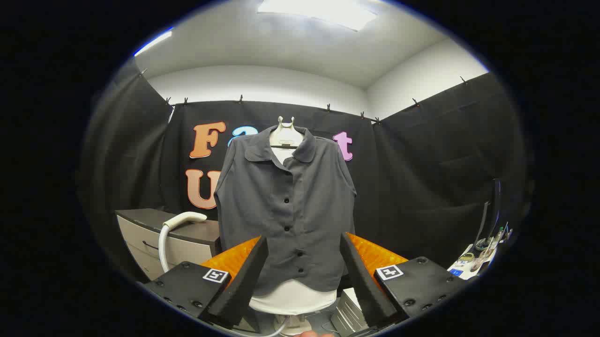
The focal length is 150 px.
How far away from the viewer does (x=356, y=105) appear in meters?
2.000

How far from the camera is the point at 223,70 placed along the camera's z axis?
4.916ft

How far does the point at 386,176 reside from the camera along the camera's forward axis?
1.199 m

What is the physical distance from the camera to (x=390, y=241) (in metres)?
1.010

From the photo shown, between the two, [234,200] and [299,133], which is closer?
[234,200]

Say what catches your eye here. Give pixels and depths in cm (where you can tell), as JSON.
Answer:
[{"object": "low cabinet", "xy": [154, 234]}, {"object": "small table", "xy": [461, 270]}, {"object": "shirt", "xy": [285, 210], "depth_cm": 43.9}, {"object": "white dress form", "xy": [293, 297]}]

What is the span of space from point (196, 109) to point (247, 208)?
4.161ft

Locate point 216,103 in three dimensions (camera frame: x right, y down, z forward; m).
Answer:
(-0.776, -0.726, 1.065)

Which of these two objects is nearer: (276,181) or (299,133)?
(276,181)

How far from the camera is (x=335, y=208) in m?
0.470

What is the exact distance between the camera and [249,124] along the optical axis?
3.658 feet

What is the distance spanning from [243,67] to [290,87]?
2.938 ft

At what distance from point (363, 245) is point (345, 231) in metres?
0.360

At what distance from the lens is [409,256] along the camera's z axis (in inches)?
30.92

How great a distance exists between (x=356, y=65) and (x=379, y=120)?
1.164m

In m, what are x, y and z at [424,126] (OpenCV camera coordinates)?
(0.967, -0.443, 0.889)

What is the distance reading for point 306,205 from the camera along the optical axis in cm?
46.3

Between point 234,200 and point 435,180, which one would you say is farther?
point 435,180
